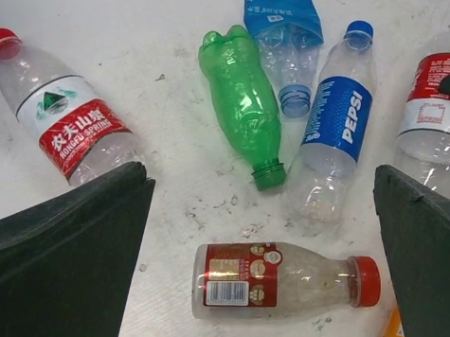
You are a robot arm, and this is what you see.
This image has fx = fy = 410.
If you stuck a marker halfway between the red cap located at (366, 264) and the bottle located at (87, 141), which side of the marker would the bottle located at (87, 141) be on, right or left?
left
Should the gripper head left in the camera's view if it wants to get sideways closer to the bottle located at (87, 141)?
yes
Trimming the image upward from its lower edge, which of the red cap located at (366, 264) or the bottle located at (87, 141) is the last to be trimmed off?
the bottle
